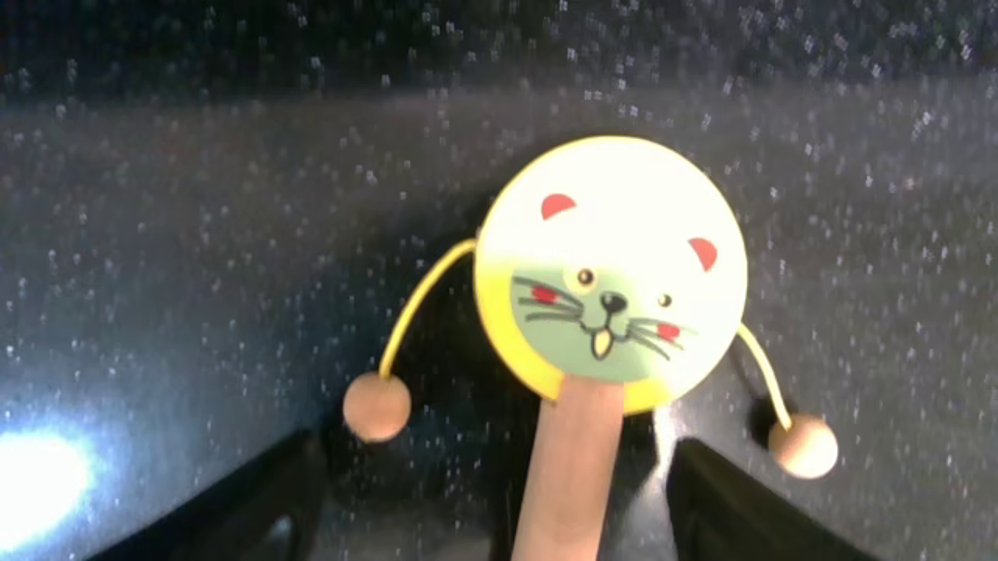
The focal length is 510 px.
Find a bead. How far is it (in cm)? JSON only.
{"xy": [378, 407], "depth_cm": 9.1}
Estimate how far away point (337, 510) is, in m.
0.07
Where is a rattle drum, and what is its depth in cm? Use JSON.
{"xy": [613, 273], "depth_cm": 8.4}
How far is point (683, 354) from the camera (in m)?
0.09
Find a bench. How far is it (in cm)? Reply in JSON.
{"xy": [186, 234], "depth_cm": 9.4}
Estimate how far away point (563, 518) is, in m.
0.08
